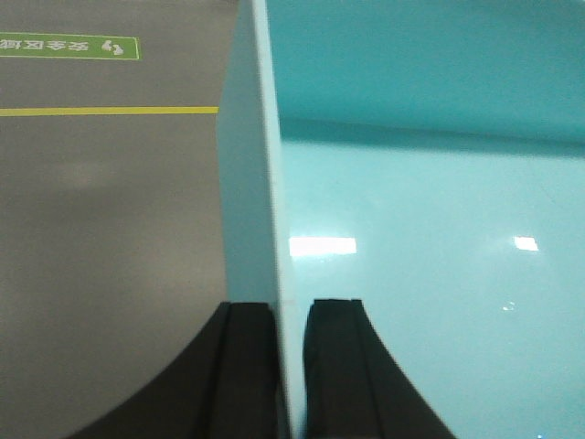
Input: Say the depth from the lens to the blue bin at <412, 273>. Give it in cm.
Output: The blue bin at <412, 273> sits about 22.9 cm away.
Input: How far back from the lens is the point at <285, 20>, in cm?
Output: Looks like 18.0 cm.
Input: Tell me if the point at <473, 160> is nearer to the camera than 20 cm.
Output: no
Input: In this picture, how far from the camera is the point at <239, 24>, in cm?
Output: Looks like 16.1 cm.
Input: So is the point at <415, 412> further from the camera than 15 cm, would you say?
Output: no
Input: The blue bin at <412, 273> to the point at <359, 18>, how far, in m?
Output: ~0.124 m
